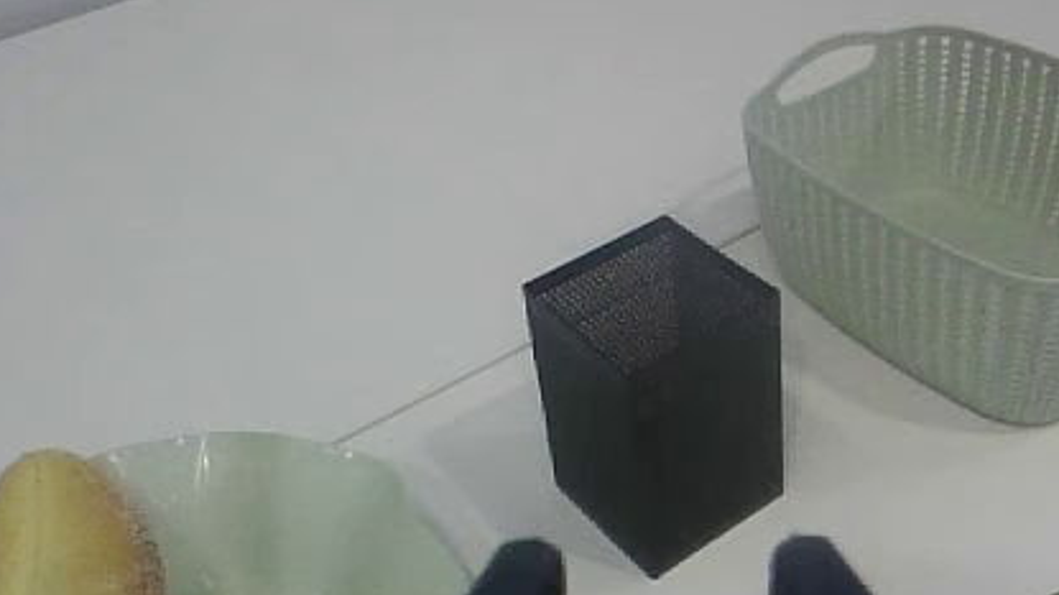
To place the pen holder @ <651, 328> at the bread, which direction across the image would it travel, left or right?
left
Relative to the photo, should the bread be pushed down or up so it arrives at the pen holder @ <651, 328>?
up
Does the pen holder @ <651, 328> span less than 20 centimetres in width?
Yes.
